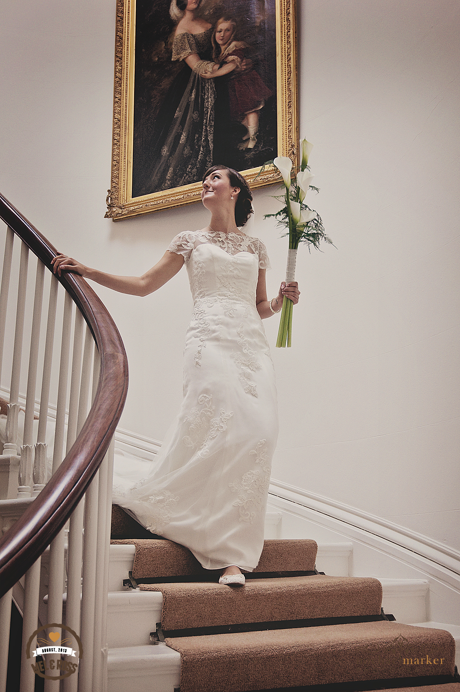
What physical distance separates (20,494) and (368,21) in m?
3.24

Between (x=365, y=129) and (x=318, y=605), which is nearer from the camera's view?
(x=318, y=605)

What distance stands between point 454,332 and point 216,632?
1.73m

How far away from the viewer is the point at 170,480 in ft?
7.52

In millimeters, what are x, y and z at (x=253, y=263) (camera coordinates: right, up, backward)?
(110, 383, -2641)

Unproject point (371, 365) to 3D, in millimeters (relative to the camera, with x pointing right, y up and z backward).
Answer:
(766, -106, -3076)

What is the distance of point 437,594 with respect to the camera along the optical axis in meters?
2.54

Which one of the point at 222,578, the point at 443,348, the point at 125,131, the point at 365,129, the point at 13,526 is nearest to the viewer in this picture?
the point at 13,526

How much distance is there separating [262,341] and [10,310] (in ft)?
7.46

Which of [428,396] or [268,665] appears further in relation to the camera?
[428,396]

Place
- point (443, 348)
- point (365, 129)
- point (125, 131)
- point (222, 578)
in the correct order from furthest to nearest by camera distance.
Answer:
point (125, 131) > point (365, 129) > point (443, 348) > point (222, 578)

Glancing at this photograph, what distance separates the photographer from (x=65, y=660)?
1.26 meters

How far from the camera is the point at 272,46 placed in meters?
3.77

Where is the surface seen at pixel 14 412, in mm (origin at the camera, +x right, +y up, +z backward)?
(-842, -258, -2211)

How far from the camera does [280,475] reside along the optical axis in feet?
10.9

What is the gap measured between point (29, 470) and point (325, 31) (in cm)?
318

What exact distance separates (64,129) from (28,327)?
60.2 inches

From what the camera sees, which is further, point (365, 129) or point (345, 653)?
point (365, 129)

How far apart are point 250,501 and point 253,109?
2683 millimetres

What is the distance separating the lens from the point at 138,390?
12.7ft

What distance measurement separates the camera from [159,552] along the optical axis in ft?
7.10

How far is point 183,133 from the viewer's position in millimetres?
4008

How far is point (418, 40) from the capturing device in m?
3.12
